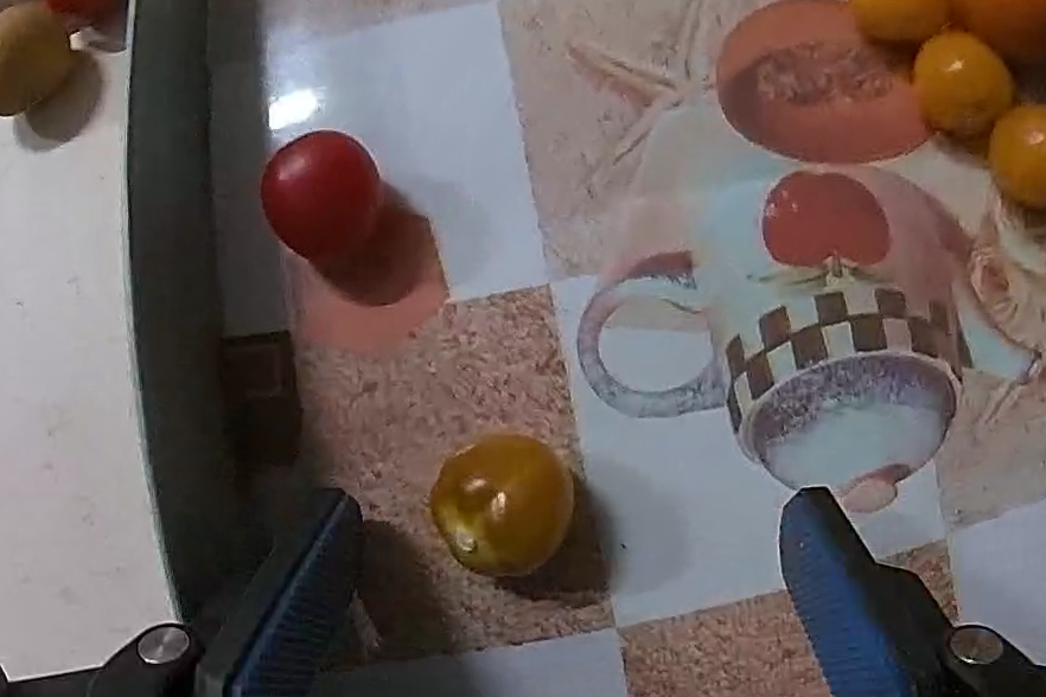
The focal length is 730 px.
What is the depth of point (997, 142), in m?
0.13
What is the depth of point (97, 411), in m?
0.12
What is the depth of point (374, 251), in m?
0.14
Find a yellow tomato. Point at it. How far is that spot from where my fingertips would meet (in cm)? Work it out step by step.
Where the fingertips would meet: at (569, 496), depth ~ 13.1 cm
Yellow tomato: at (502, 503), depth ~ 10.8 cm
Ahead = object depth - fingertip depth = 10.8 - 13.1 = -2.3 cm
Right of the fingertips ~ -1.0 cm
Down from the fingertips ~ -0.5 cm
Straight-line distance = sqrt(ahead**2 + right**2 + down**2) = sqrt((-2.3)**2 + (-1.0)**2 + (-0.5)**2) = 2.6 cm
